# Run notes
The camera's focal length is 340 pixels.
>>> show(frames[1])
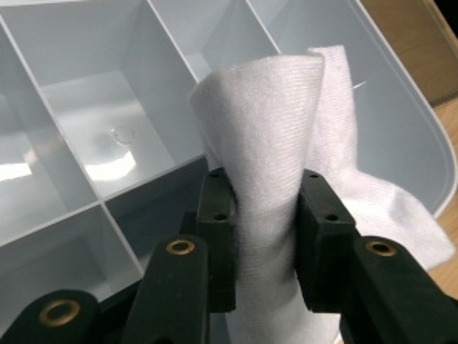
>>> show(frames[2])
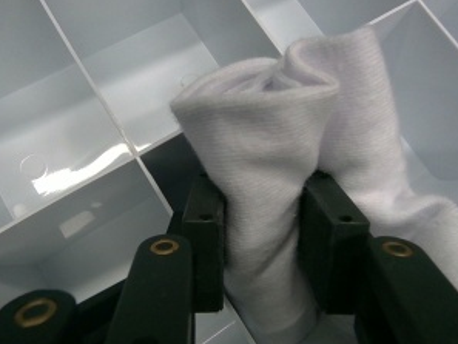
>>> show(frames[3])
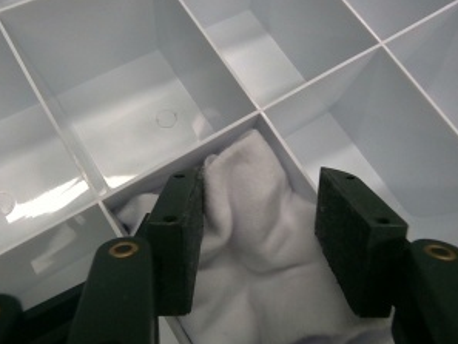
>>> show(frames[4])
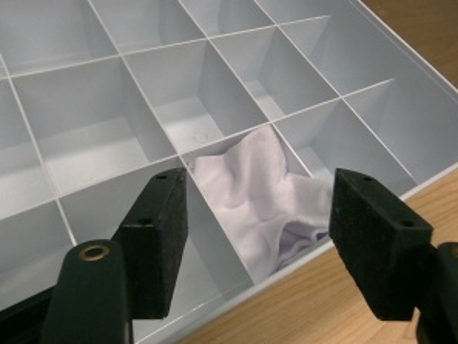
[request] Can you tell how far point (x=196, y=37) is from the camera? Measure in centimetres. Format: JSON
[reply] {"answer_cm": 26.1}
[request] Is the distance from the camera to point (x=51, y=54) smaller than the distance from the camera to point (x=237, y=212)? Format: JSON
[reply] {"answer": false}
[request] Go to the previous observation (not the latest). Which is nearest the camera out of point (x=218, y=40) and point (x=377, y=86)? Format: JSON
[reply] {"answer": "point (x=377, y=86)"}
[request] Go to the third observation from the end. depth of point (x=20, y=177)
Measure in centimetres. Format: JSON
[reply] {"answer_cm": 22.4}
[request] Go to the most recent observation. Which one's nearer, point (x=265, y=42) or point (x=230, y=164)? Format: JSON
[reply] {"answer": "point (x=230, y=164)"}
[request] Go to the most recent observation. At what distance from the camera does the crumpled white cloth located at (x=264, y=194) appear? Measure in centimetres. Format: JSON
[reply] {"answer_cm": 22.7}
